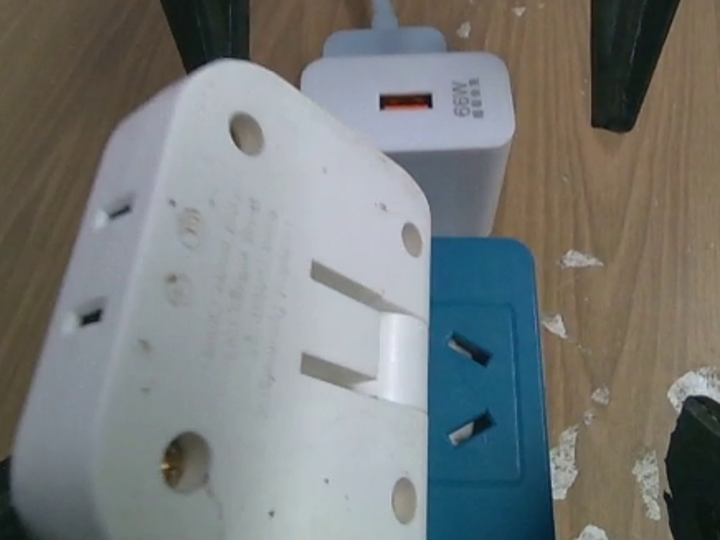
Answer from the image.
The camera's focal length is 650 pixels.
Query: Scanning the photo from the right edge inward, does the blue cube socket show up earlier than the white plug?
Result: yes
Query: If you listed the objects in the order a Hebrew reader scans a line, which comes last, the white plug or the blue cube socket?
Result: the white plug
